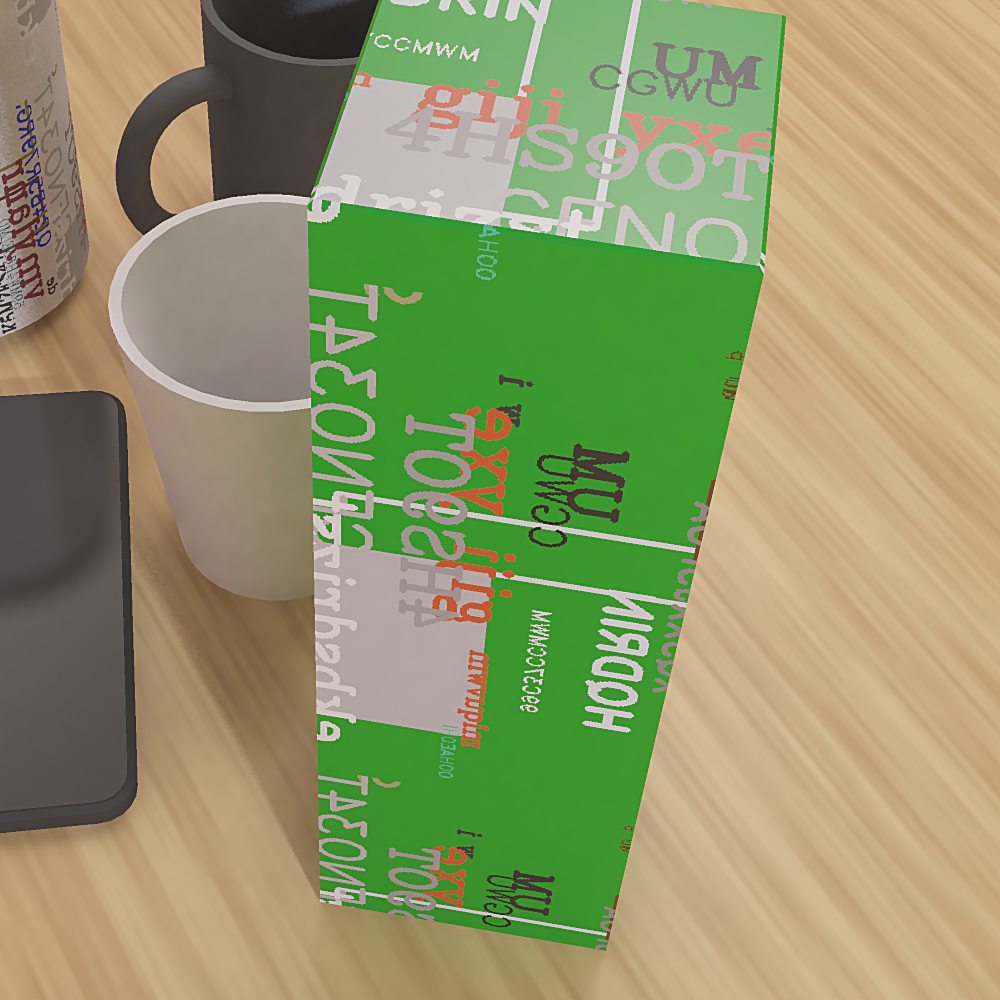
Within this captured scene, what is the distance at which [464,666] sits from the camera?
0.36 metres

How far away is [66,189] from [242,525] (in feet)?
0.45

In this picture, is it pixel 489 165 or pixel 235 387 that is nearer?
pixel 489 165

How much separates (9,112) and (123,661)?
0.502ft

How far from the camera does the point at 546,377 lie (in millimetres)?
293

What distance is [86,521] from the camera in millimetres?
498

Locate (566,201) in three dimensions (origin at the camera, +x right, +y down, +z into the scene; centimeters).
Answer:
(1.0, -4.5, 27.7)

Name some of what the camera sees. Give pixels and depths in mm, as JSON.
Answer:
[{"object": "cup", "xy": [233, 343], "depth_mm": 496}]

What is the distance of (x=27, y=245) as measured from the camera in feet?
1.74

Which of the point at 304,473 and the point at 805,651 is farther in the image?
the point at 805,651

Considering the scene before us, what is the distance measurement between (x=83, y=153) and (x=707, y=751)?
0.983 feet

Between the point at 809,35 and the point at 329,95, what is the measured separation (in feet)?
0.80

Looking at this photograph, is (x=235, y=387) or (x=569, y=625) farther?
(x=235, y=387)

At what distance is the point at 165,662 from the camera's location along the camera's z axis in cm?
47.9

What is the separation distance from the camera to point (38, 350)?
1.806ft

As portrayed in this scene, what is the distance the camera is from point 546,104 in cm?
29.3

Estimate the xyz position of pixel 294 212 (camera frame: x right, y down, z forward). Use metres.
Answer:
(-0.053, -0.074, 0.473)

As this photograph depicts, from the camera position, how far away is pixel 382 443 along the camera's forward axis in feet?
1.02
